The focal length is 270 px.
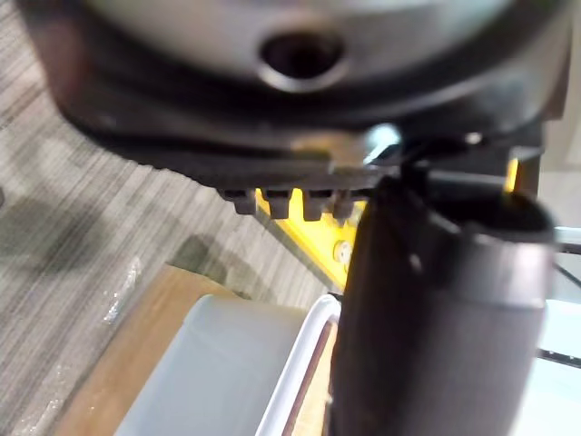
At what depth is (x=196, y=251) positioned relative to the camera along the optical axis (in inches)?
33.33

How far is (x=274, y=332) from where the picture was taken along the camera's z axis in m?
0.398

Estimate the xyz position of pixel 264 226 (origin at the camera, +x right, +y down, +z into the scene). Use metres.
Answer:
(-0.156, -0.024, 1.093)

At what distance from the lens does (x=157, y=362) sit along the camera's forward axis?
0.512 meters

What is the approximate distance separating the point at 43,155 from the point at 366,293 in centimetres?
73.3

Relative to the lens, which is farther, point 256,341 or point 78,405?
point 78,405

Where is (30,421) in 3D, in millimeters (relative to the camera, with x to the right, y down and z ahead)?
(-596, 413, 567)

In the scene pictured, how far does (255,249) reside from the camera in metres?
1.062

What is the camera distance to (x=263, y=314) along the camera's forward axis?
43.3cm

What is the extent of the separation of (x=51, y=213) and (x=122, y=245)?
15.5 cm

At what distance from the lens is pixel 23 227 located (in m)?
0.522

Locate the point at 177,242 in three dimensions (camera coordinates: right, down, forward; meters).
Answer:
(-0.367, 0.028, 0.791)

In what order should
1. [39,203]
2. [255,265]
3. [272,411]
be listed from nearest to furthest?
[272,411] → [39,203] → [255,265]

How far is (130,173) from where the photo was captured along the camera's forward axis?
664mm

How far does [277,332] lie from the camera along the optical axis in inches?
15.59

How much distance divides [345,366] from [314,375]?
1.266ft

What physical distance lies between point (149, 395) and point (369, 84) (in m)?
0.602

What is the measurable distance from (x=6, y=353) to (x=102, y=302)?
18.5 centimetres

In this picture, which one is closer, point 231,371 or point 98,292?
point 231,371

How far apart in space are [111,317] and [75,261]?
0.157 meters

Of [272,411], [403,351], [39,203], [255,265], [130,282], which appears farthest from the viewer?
[255,265]

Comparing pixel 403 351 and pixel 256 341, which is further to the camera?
pixel 256 341

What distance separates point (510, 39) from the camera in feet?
0.117
